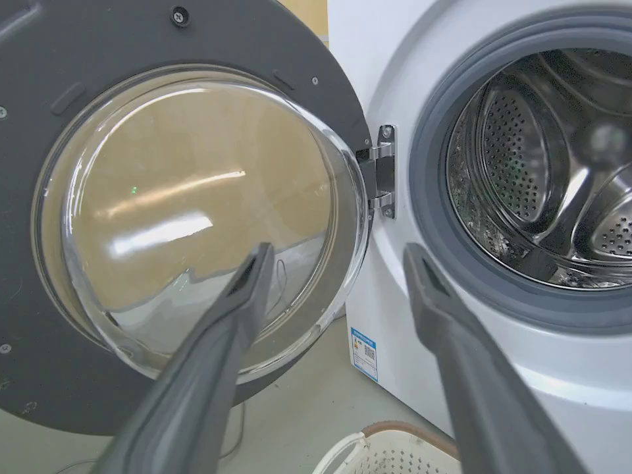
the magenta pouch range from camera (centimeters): No magenta pouch in this image.
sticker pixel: (364,354)
